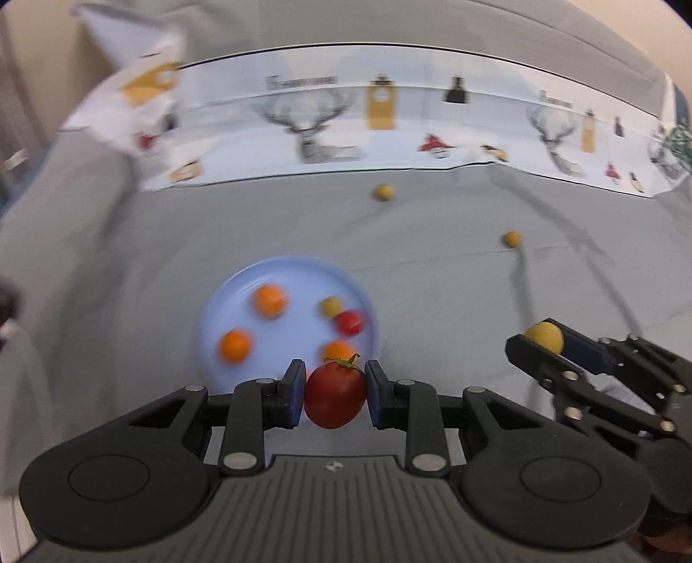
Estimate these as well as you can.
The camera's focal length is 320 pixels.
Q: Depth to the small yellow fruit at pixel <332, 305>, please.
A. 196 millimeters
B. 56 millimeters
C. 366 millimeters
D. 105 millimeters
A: C
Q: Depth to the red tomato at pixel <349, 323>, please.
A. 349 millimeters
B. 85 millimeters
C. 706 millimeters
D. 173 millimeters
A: A
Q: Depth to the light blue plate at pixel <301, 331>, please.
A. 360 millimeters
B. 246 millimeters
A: A
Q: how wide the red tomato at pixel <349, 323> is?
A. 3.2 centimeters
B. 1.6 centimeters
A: A
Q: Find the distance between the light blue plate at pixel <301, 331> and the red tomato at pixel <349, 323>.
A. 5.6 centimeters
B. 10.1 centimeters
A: A
